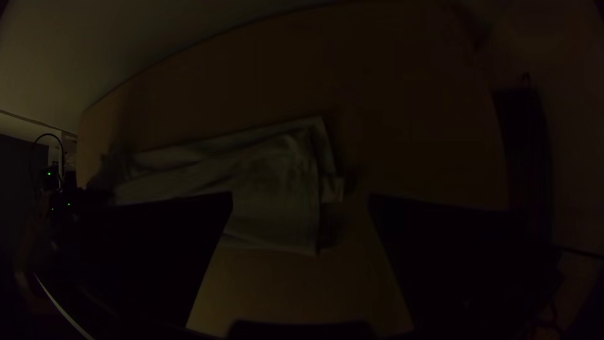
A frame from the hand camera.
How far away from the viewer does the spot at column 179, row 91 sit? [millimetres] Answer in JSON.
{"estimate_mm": 368}
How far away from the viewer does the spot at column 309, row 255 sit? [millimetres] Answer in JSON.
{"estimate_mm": 273}
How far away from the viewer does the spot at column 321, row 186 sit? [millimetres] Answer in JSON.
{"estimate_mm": 282}
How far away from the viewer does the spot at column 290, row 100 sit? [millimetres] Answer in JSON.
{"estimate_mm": 312}
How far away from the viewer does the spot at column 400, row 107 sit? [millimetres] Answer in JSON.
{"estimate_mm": 277}
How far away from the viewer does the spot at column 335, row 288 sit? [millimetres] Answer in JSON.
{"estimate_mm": 258}
